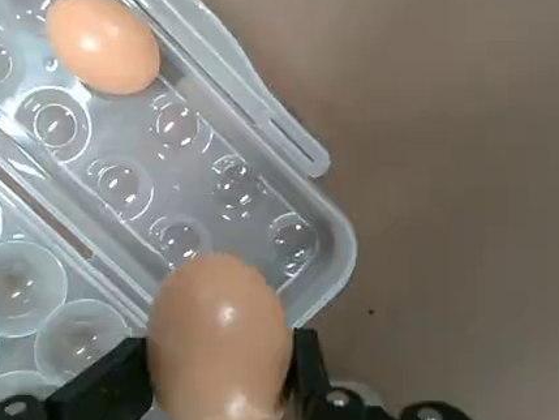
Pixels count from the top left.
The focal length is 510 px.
I'd like the distance from the camera to the egg @ column 220, row 355.
approximately 13.3 cm
How far is the egg @ column 220, row 355 to the spot at pixel column 147, row 123?
approximately 17.7 cm
Where along the depth axis is the spot at pixel column 271, row 115, counting from the camera?
approximately 26.1 cm
closer to camera: the spot at pixel column 512, row 410 or the spot at pixel column 261, row 94?
the spot at pixel column 261, row 94
Check whether the distance from the camera to the spot at pixel column 313, row 175 exceeds 20 cm.
yes
Is the spot at pixel column 343, row 88 at less than 40 cm from the camera?
yes
Find the depth of the spot at pixel column 147, row 123.
approximately 27.6 cm
